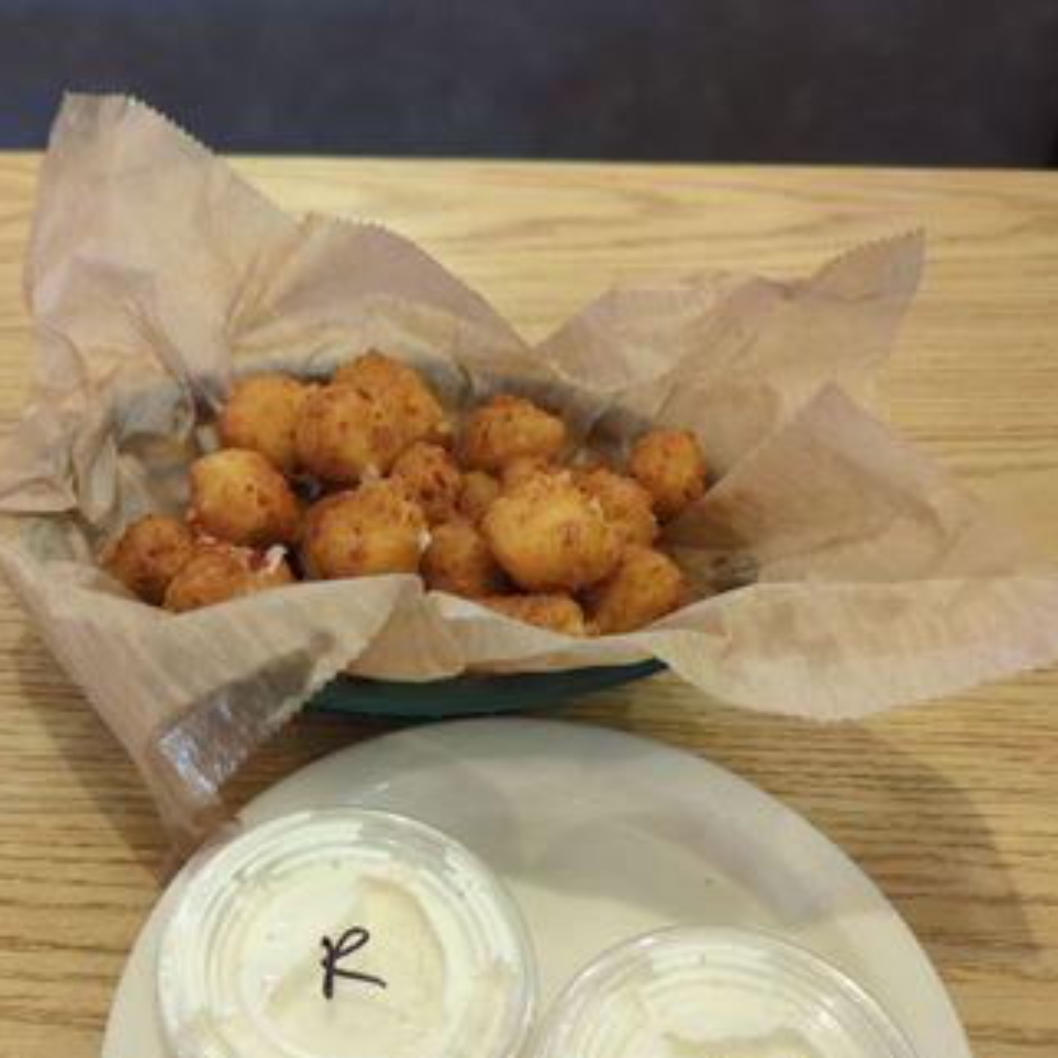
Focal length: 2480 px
The clear plastic lid at (341, 983) lies at roughly 0.496 m from the camera.
